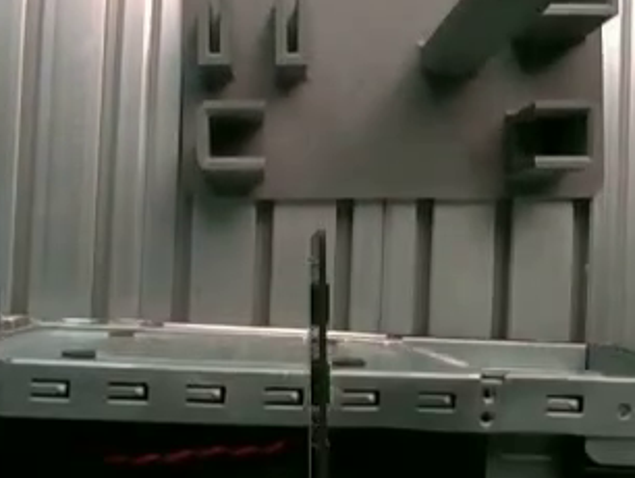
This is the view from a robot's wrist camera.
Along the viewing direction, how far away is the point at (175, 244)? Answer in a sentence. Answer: Its depth is about 0.399m.
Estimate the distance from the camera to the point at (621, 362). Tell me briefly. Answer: Close to 0.369m.
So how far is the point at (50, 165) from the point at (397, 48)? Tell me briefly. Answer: roughly 0.179m
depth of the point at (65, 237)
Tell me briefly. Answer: Depth: 0.394m.
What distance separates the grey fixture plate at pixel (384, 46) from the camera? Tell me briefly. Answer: 0.408m from the camera.
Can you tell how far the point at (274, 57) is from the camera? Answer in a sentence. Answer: I'd say 0.403m.
